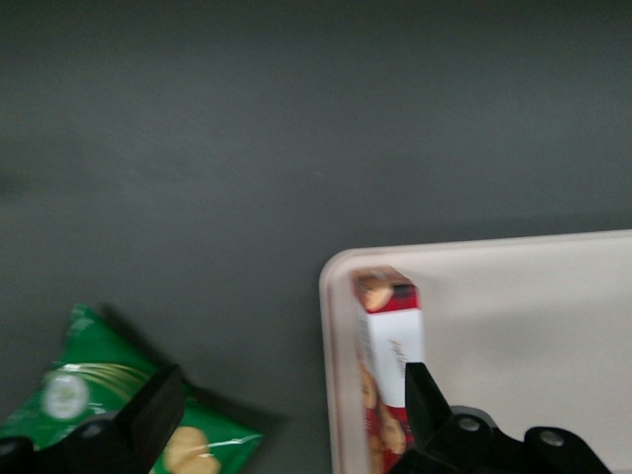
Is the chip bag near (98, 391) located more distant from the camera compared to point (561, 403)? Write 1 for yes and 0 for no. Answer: 0
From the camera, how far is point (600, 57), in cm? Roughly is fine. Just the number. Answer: 34
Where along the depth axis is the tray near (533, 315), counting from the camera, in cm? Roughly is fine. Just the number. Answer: 37
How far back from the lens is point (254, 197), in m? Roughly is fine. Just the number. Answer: 0.35
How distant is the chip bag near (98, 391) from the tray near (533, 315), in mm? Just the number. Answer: 394
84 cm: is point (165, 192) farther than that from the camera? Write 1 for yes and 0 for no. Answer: 0
